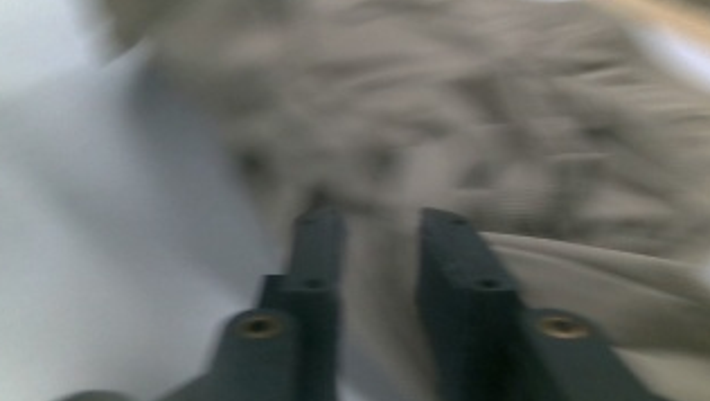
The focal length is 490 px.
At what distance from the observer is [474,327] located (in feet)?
0.244

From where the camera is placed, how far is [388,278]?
183mm

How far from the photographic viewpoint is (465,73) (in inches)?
11.13

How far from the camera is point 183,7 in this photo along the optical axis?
0.228 metres

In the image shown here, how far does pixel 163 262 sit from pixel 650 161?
0.231 meters

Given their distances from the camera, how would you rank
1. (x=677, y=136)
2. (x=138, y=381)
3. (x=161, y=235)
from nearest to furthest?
1. (x=138, y=381)
2. (x=161, y=235)
3. (x=677, y=136)

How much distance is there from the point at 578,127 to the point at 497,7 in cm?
12.7

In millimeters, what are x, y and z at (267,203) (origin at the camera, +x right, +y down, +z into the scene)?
(-38, 2, 212)

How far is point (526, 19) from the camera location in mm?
329

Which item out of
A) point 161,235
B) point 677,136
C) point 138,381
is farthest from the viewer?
point 677,136

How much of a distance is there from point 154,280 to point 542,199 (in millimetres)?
167

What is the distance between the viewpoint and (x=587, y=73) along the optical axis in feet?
0.947

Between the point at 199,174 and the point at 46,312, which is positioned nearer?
the point at 46,312

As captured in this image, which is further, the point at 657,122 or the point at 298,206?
the point at 657,122

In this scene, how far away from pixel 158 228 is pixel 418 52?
18.0 centimetres

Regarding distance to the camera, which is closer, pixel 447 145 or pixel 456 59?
pixel 447 145

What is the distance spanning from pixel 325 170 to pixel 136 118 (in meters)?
0.112

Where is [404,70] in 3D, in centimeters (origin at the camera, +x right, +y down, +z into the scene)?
(2.8, -7.3, 28.0)

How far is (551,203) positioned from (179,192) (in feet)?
0.546

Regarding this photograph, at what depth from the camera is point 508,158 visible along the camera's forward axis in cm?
23.7

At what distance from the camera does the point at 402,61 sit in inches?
11.30

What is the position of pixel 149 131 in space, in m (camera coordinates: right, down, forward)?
(-0.105, -0.035, 0.247)

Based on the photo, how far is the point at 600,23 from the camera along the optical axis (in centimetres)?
32.0
